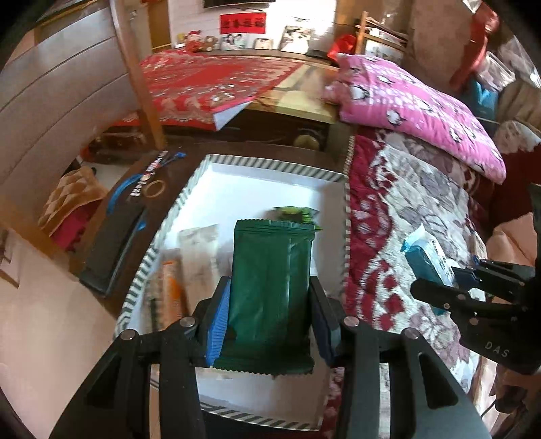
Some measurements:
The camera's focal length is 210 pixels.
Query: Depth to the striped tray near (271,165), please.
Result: Around 31.6 centimeters.
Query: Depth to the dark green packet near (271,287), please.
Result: Around 11.3 centimeters.
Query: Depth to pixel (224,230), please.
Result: Around 27.7 centimeters.
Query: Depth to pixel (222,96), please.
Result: Around 52.2 centimeters.
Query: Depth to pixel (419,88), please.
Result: Around 38.2 centimeters.
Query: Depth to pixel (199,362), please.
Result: Around 6.2 centimeters.
